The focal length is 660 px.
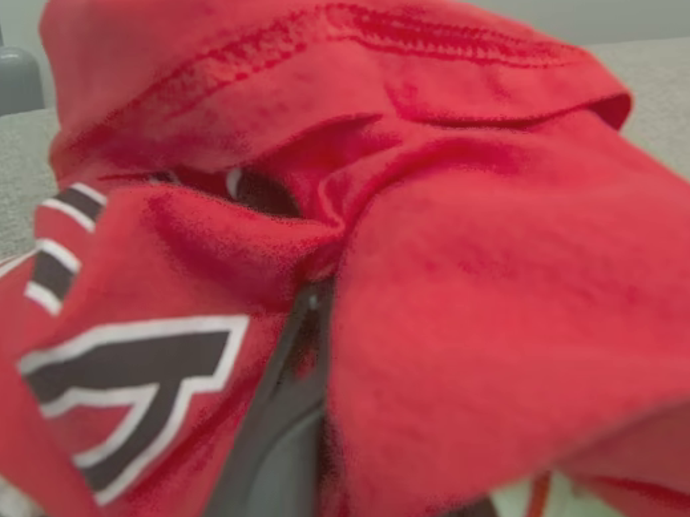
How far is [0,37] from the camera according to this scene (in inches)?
19.45

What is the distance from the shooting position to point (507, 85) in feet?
0.344

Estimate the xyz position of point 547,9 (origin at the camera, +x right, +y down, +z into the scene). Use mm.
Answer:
(243, -301, 781)

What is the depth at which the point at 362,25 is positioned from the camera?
3.84 inches

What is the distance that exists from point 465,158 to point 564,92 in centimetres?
2.6

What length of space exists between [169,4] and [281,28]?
17mm

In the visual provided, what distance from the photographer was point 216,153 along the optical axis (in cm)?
9.6

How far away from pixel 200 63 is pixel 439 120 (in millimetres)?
36

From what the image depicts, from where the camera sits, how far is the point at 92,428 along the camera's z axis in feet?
0.298

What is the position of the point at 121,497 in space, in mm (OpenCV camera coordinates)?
(-32, 34, 92)

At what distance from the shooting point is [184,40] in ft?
0.308

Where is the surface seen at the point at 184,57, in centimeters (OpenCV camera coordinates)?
(-2.3, -2.9, 9.4)

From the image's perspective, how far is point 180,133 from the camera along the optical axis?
9.7cm

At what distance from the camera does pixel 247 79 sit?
0.306ft

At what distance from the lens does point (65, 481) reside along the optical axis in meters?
0.099
